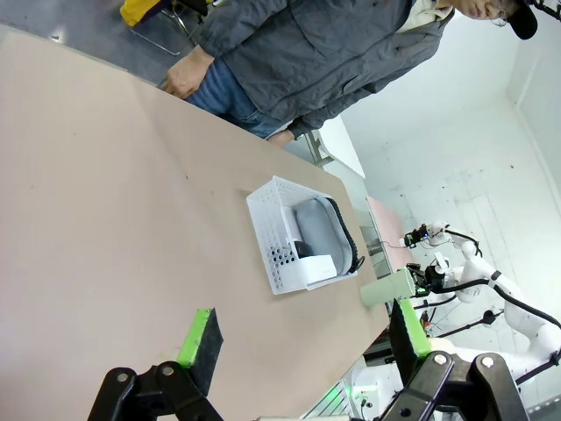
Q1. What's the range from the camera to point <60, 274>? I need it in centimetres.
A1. Around 26.1 centimeters

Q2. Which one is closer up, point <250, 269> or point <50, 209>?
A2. Point <50, 209>

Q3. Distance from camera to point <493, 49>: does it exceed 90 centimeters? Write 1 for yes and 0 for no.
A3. 1

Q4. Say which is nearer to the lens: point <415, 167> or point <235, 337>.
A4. Point <235, 337>

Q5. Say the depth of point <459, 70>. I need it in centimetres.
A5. Around 234.4 centimeters

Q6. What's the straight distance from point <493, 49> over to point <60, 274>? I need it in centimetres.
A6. Around 315.3 centimeters

